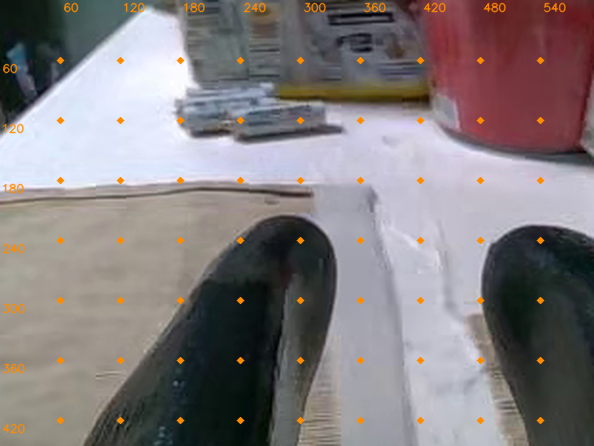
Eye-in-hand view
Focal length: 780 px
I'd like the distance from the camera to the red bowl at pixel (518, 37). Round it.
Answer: Estimated at 0.31 meters.
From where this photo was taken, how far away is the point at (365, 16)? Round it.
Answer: 0.40 meters or so.
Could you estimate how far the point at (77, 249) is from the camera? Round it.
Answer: 0.28 meters, roughly.
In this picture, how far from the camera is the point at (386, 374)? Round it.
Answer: Roughly 0.21 meters.
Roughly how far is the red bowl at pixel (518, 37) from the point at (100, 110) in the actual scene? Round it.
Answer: Best guess: 0.24 meters.
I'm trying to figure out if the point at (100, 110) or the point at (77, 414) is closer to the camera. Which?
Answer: The point at (77, 414), it seems.
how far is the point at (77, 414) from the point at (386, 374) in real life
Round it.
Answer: roughly 0.08 meters
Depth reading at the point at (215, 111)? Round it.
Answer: It's 0.39 meters away.
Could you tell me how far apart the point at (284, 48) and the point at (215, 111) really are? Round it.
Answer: They're about 0.06 meters apart.
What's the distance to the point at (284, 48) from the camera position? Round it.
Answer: The depth is 0.42 meters.
